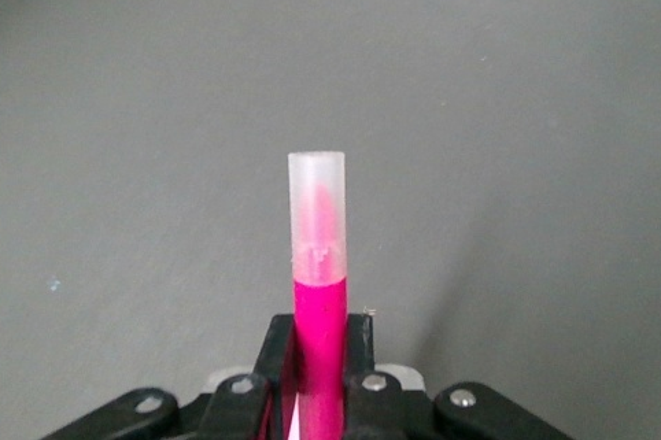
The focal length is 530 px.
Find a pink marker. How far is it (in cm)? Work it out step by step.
Position in the image: (317, 191)
Endpoints: (295, 322), (344, 321)
Apparent span = sqrt((344 - 295)^2 + (322 - 321)^2) = 49 px
Physical span ≈ 1.4 cm
Depth = focal length * physical span / apparent span = 530 * 1.4 / 49 = 15.1 cm
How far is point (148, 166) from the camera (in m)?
0.376
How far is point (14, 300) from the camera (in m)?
0.345
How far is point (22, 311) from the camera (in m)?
0.344
